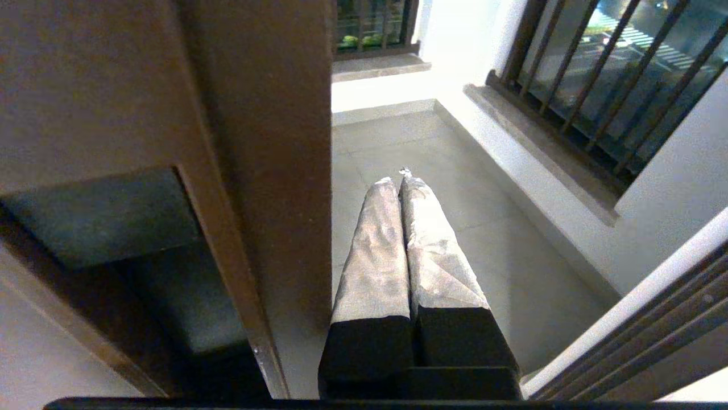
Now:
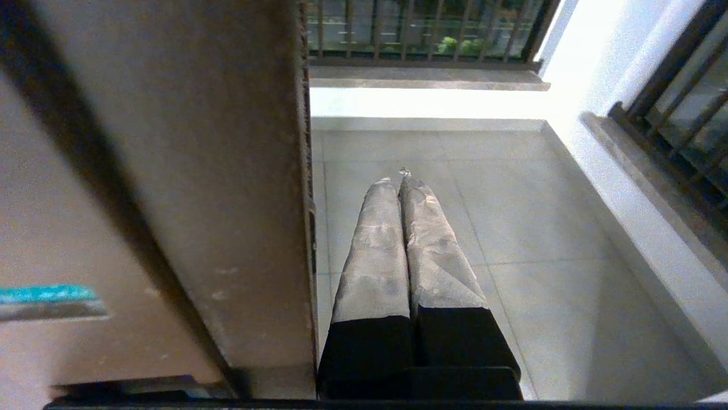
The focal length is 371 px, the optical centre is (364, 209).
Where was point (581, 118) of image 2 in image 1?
[464, 91]
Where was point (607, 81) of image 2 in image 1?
[480, 51]
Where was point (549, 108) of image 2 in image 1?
[435, 86]
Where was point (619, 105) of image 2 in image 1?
[493, 73]
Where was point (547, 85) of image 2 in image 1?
[428, 65]
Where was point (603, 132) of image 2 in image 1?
[485, 100]
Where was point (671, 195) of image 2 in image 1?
[549, 146]
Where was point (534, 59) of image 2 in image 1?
[412, 41]
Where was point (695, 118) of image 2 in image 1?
[554, 74]
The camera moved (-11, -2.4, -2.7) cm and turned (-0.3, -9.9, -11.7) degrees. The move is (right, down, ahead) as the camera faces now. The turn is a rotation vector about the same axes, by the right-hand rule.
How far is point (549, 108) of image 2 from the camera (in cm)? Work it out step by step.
Same point in image 1: (435, 86)
Lens distortion: small
Without the rotation = (435, 86) rotated by (0.3, 9.9, 11.7) degrees = (530, 102)
Shift in x = 530 − 549 = -19 px
Pixels from centre = 530 − 364 = 166 px
Depth = (focal length × move right − pixels from centre × move ahead) / shift = (371 × (-11) − 166 × (-2.7)) / (-19) = (-4081 − (-448.2)) / (-19) = -3632.8 / (-19) = 191.2 cm
